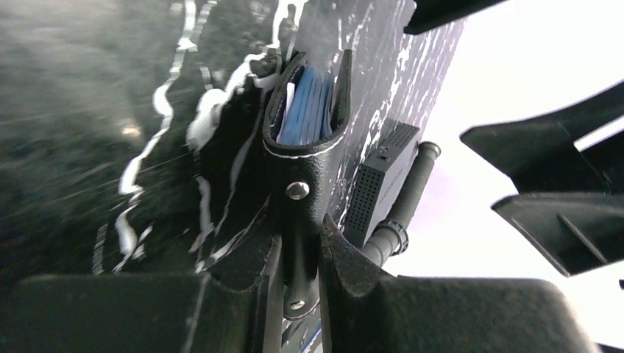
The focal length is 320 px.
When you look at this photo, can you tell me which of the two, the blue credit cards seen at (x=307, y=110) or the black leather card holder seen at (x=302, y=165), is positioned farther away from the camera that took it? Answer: blue credit cards
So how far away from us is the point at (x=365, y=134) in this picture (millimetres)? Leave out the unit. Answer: 283
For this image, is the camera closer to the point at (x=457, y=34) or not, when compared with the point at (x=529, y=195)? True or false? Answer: false
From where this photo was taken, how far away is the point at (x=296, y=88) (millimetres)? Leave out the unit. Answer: 123
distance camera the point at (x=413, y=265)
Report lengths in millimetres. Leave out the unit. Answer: 841
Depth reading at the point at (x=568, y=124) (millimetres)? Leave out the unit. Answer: 227
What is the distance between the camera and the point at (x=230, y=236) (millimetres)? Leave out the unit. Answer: 143
